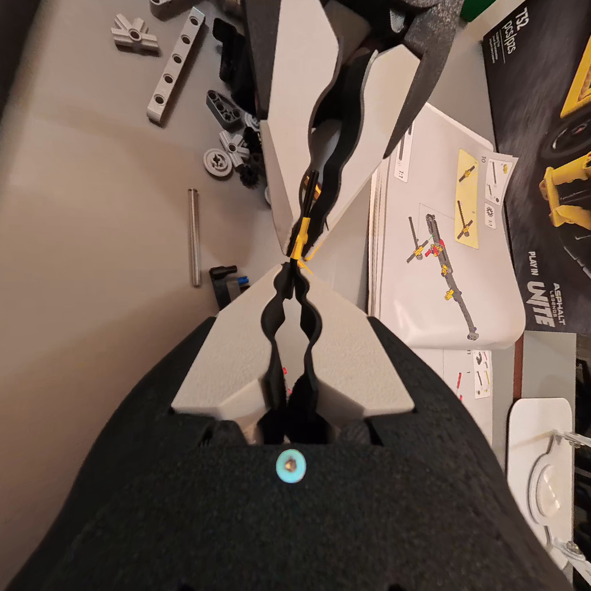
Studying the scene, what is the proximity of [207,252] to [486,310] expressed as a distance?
0.277 m

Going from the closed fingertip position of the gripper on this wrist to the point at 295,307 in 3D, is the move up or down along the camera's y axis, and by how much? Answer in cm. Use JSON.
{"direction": "down", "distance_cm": 2.5}

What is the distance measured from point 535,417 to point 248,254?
427 millimetres

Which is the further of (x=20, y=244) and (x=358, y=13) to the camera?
(x=20, y=244)

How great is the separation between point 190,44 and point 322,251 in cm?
16.3

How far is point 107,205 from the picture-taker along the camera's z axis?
0.480 ft

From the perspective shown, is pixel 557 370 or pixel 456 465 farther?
pixel 557 370

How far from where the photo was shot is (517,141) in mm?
302

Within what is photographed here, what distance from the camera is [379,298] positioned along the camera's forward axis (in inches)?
8.43

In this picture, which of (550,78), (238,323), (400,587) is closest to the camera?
(400,587)

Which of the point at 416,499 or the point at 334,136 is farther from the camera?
the point at 334,136

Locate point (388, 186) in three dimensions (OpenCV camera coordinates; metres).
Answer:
(0.090, -0.106, 0.241)

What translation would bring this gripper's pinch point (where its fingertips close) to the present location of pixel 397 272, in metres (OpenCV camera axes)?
(0.096, -0.006, 0.080)

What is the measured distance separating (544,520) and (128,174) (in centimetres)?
57.4

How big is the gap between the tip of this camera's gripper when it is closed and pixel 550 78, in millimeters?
376

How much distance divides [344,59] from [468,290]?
0.235 m

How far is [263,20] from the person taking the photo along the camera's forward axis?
0.294 feet

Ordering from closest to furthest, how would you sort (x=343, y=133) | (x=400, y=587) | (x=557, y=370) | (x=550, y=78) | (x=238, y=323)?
1. (x=400, y=587)
2. (x=238, y=323)
3. (x=343, y=133)
4. (x=550, y=78)
5. (x=557, y=370)

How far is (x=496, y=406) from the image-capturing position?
29.8 centimetres

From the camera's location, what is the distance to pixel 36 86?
0.135 m

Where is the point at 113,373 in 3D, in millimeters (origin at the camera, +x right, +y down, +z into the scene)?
(-105, 45, 144)

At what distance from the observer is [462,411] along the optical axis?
6.4cm

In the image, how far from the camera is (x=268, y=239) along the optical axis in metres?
0.188

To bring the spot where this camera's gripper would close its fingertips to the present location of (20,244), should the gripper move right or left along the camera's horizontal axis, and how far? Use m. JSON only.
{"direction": "left", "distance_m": 0.143}

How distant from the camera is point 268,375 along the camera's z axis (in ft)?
0.239

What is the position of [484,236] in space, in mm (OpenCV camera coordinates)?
(223, -69, 292)

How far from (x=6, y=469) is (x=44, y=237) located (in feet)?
0.389
